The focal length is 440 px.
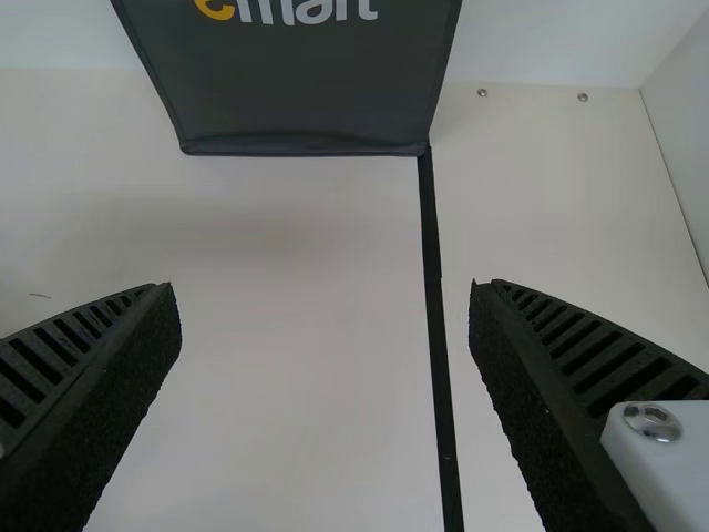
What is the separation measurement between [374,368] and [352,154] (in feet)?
0.841

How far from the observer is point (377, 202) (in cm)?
50.6

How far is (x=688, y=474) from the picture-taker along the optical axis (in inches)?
2.14

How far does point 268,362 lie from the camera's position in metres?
0.425

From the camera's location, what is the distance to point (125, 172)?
509 mm

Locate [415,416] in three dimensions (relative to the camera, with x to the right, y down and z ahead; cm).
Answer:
(5.7, 14.2, 41.0)

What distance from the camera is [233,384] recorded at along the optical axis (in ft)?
1.361

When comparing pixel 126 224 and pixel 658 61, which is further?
pixel 658 61

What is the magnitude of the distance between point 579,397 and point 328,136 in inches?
18.34

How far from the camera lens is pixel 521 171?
1.752 feet

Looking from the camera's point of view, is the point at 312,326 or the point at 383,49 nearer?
the point at 383,49

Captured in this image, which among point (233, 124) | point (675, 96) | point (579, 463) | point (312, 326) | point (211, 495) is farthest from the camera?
point (675, 96)

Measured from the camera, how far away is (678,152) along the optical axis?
0.532 metres

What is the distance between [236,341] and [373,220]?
19.9cm

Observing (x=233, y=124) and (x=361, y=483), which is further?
(x=233, y=124)

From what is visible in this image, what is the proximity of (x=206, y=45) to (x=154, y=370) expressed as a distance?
36.8 centimetres

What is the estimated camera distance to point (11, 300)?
0.440 meters

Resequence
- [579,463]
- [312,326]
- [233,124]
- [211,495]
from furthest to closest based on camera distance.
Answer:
[233,124], [312,326], [211,495], [579,463]

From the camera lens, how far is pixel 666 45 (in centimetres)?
54.0

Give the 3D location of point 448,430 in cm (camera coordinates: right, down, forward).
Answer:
(8.7, 15.4, 40.6)

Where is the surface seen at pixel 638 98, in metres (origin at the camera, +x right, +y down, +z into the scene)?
(0.393, -0.232, 0.597)

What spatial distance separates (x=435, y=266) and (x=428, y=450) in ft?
0.613

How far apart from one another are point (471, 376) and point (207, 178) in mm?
365
